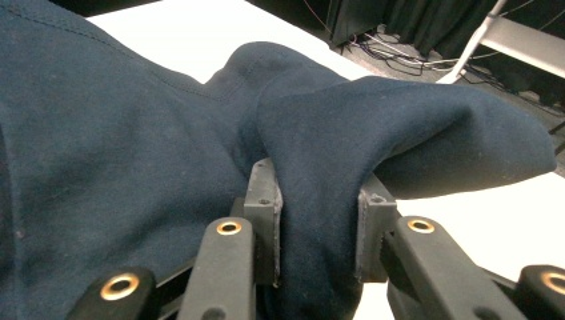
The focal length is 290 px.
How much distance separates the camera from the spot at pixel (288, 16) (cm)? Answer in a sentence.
The camera sees the spot at pixel (288, 16) at a depth of 165.4 cm.
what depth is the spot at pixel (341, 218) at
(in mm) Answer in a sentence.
Measured from the camera, the spot at pixel (341, 218) is 79 mm away.
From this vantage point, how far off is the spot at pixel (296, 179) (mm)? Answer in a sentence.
The range from the camera to the spot at pixel (296, 179) is 88 mm.
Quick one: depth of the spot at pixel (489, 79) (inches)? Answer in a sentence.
The depth of the spot at pixel (489, 79) is 74.0 in.
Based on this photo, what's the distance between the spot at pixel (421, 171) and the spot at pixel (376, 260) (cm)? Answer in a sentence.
The distance of the spot at pixel (421, 171) from the spot at pixel (376, 260) is about 3.5 cm.
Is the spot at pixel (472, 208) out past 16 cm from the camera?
yes
